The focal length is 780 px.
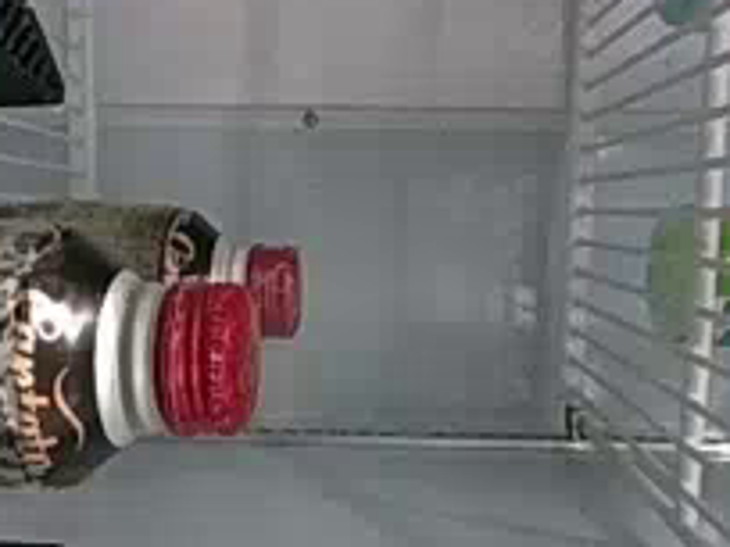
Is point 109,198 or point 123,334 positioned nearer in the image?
point 123,334

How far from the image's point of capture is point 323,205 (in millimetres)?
462

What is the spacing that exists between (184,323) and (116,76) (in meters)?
0.316

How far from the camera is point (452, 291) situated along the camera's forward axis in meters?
0.462

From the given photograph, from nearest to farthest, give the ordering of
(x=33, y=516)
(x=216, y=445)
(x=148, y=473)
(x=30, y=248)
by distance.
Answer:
(x=30, y=248)
(x=33, y=516)
(x=148, y=473)
(x=216, y=445)

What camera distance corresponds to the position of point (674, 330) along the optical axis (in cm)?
30.5

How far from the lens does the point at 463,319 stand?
462 millimetres

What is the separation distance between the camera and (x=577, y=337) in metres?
0.442

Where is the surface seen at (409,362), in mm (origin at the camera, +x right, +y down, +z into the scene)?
(26, 54, 464)

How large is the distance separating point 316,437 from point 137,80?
22.9 centimetres

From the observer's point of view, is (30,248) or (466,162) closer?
(30,248)

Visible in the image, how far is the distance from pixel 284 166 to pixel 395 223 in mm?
73

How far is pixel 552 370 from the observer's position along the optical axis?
18.17 inches

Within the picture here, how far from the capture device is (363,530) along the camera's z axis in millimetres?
314

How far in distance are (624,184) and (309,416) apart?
22.6 centimetres

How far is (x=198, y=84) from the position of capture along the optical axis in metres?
0.450

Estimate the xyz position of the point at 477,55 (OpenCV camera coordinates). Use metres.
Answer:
(0.063, -0.122, 0.445)

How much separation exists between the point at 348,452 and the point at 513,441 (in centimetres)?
9.2

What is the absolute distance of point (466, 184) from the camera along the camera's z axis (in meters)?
0.458

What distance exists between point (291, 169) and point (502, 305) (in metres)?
0.148

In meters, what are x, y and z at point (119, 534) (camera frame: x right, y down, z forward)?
(-0.100, 0.106, 0.307)

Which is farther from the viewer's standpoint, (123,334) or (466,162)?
(466,162)

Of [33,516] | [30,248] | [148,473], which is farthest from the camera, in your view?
[148,473]
